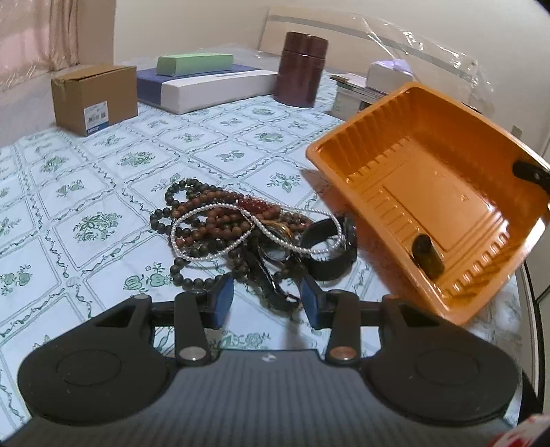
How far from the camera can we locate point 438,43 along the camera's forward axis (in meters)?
1.068

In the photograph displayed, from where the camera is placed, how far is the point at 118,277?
168mm

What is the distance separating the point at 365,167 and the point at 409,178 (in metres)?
0.065

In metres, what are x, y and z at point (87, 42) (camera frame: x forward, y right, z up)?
(0.977, -1.097, 1.064)

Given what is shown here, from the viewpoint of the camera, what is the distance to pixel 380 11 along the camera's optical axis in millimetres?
1180

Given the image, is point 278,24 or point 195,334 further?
point 278,24

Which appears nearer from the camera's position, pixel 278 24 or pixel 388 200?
pixel 388 200

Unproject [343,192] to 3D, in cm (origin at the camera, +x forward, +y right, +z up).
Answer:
(25.6, 7.8, 2.7)

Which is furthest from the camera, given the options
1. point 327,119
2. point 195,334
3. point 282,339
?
point 327,119

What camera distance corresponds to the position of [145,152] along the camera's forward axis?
0.316 meters

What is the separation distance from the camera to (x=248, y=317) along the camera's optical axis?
0.168 metres

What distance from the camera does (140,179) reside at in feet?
0.877

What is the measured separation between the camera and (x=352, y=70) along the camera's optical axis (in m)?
1.468

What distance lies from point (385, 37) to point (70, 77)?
1732 millimetres

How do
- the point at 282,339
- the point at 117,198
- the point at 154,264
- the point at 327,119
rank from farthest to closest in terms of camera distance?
the point at 327,119 > the point at 117,198 > the point at 154,264 > the point at 282,339

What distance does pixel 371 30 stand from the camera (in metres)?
1.267

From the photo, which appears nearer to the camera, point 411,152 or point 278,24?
point 411,152

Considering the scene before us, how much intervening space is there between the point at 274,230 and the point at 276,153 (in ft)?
0.631

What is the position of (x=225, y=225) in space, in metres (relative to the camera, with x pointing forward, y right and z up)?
(0.209, -0.035, -0.006)

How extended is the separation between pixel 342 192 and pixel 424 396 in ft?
0.764

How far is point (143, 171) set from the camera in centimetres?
28.1

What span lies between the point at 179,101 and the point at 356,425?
503 millimetres

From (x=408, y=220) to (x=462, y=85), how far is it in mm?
1587
